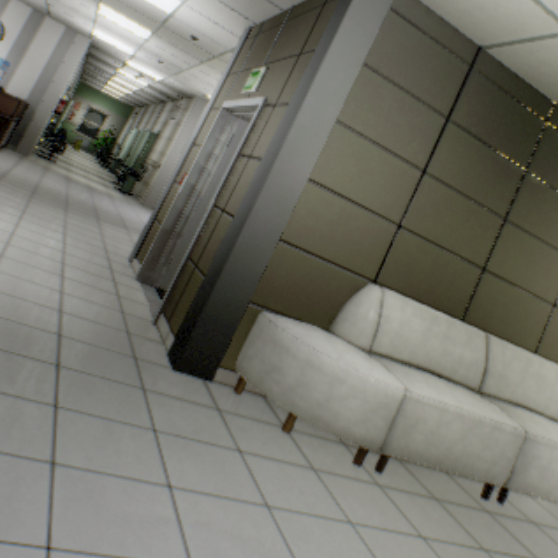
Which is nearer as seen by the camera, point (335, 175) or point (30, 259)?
point (335, 175)

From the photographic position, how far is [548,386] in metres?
5.26

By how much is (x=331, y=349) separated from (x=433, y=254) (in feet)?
4.68

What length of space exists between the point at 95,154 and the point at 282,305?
95.9 ft

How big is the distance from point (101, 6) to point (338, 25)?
7.41 metres

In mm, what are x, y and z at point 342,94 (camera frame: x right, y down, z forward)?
(484, -1408, 4058)

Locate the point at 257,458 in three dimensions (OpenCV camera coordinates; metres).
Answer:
(-0.09, 0.96, 3.42)

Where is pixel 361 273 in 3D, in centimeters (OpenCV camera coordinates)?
(68, -7, 454)

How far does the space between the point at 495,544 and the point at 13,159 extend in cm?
1182

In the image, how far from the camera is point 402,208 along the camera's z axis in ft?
14.8

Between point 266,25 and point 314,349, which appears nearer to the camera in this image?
point 314,349

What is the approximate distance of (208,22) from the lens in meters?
7.50

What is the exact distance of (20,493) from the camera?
2.30 metres

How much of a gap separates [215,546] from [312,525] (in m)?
0.65

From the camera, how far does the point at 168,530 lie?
2.45 m

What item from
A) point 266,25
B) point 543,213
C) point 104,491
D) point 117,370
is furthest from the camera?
point 266,25

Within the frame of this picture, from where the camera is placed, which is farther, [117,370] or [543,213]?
[543,213]

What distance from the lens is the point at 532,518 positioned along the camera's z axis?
14.8ft

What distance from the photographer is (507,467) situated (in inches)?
172

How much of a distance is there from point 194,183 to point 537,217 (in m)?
3.62

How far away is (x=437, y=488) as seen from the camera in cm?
423

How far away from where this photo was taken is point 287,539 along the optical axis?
2.75 m

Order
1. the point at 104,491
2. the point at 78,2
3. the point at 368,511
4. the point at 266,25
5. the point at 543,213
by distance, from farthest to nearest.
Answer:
the point at 78,2, the point at 266,25, the point at 543,213, the point at 368,511, the point at 104,491
